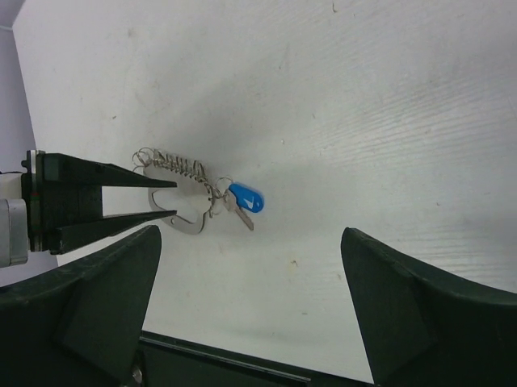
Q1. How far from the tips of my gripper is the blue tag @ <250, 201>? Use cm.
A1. Looks like 18 centimetres.

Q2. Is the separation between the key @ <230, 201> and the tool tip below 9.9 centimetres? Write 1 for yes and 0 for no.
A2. 0

